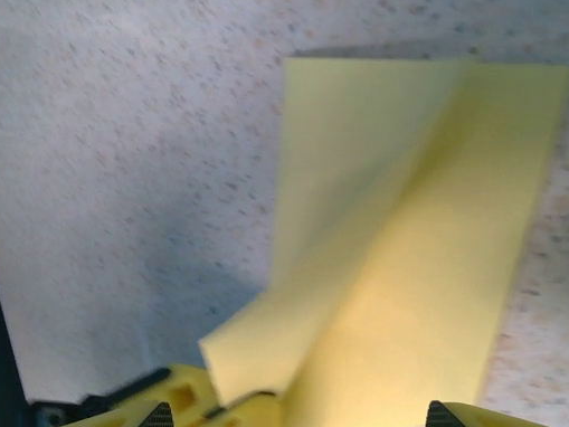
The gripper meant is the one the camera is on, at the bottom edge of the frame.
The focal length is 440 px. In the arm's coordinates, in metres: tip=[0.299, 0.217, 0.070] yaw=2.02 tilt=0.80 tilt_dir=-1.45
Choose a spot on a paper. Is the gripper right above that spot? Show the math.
Paper: pixel (405, 340)
Spot straight below the gripper: (439, 339)
Offset right in the picture ≈ -0.012 m
Offset up in the picture ≈ -0.004 m
Picture right, in the arm's axes = (cos(yaw), sin(yaw)) = (cos(2.02), sin(2.02)) = (-0.434, 0.901)
Picture up, in the arm's axes = (-sin(yaw), cos(yaw)) = (-0.901, -0.434)
Move = offset right × picture right + offset up × picture up = -0.012 × (-0.434, 0.901) + (-0.004) × (-0.901, -0.434) = (0.009, -0.009) m
Target = tip + move = (0.299, 0.217) + (0.009, -0.009) = (0.308, 0.208) m
Length of the move = √(0.009² + (-0.009)²) = 0.013 m
Lined up (within 0.02 m)? 0.013 < 0.02, so yes
